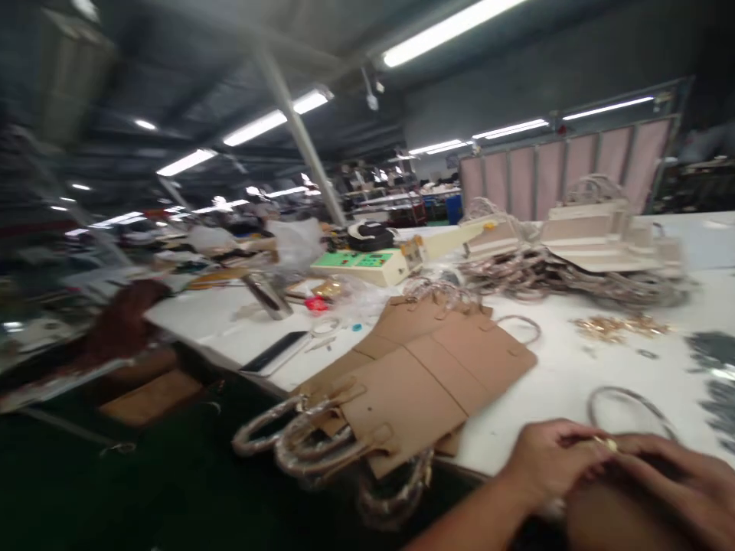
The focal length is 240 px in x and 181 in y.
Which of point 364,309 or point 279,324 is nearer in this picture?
point 364,309

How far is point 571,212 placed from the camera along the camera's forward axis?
0.62 meters

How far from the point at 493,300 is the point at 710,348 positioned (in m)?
0.44

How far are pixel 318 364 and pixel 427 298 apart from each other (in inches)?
14.21

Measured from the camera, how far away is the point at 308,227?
1087mm

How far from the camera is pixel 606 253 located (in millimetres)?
608

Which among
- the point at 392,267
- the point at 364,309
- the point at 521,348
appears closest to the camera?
the point at 521,348

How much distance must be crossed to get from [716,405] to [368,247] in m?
1.00

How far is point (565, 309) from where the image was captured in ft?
1.81

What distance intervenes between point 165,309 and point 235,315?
24.18 inches

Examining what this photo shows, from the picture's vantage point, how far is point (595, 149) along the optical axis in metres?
2.12

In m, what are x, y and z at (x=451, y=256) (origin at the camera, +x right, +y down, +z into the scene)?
(0.368, -0.111, 0.997)

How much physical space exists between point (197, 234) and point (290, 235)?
1.83 m

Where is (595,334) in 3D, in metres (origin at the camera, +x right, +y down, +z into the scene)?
(0.505, 0.176, 0.443)

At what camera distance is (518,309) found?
1.945 ft

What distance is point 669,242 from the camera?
0.60 meters

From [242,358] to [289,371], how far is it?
206mm

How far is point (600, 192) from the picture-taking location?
57.5cm

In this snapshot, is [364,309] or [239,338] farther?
[239,338]

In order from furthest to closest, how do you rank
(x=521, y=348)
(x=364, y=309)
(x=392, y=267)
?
(x=392, y=267), (x=364, y=309), (x=521, y=348)

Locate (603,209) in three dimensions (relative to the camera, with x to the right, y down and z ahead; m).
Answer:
(0.703, -0.266, 0.593)

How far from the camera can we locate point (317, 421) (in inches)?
14.69
